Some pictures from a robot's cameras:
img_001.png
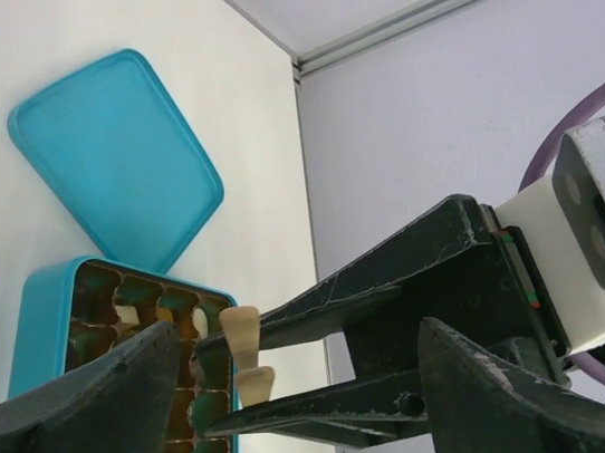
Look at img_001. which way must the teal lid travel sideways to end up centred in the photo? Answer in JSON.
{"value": "right"}
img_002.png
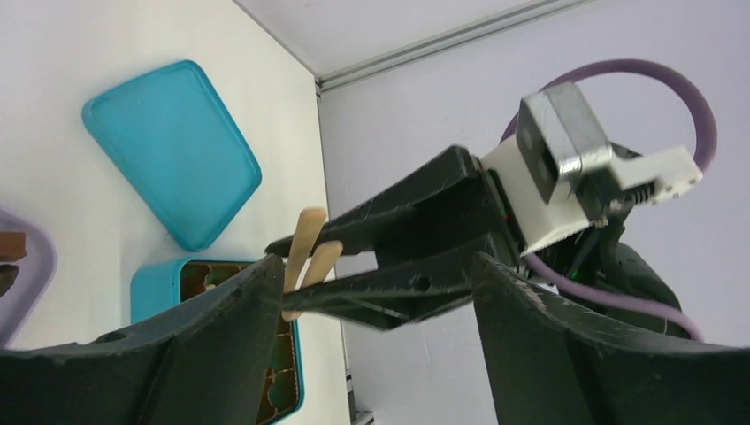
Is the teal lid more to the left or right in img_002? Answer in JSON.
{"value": "left"}
